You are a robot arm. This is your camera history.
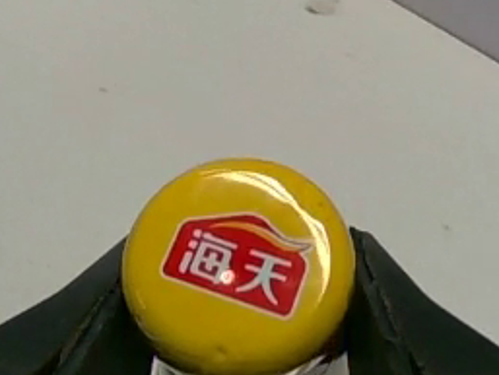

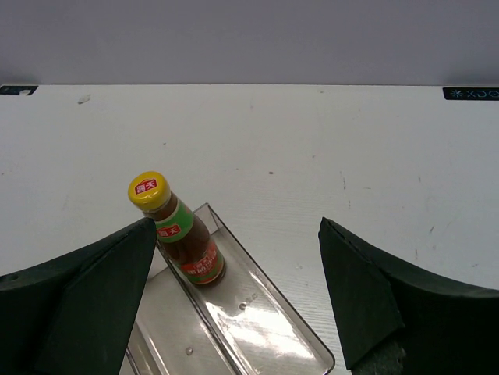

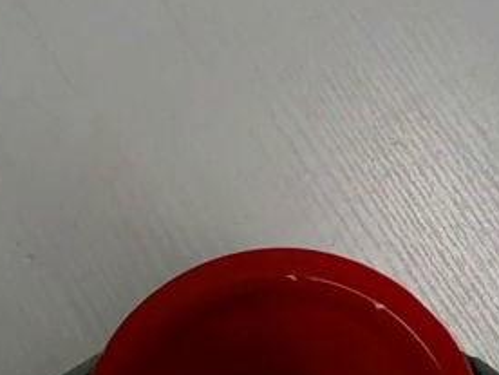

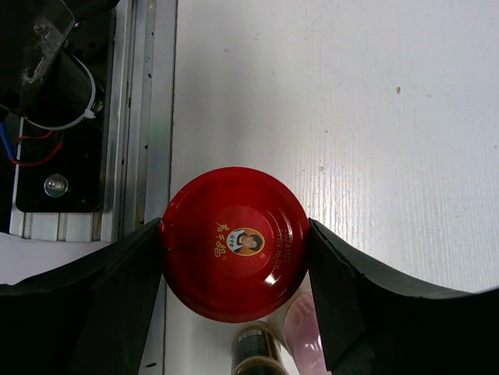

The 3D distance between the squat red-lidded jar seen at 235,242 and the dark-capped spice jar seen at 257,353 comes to 10.6 cm.
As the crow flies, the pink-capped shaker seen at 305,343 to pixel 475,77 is 29.2 cm.
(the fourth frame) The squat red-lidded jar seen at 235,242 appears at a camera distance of 12.5 cm.
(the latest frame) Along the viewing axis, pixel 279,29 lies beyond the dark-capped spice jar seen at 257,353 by 9.4 cm.
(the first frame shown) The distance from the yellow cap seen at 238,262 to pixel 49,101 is 59.4 cm.
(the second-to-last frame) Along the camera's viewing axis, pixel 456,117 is 24.5 cm out.
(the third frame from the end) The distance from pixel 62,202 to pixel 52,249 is 8.8 cm.
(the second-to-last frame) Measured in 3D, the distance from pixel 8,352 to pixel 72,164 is 6.9 cm.
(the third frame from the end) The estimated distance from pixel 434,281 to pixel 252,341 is 31.3 cm.
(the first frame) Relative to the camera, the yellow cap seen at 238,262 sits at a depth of 10.7 cm.
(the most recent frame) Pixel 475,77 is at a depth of 28.4 cm.
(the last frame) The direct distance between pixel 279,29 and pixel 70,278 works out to 28.4 cm.
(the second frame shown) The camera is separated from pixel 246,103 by 58.3 cm.
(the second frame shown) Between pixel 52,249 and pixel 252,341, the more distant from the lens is pixel 52,249.
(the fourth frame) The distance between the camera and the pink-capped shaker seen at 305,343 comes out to 15.1 cm.
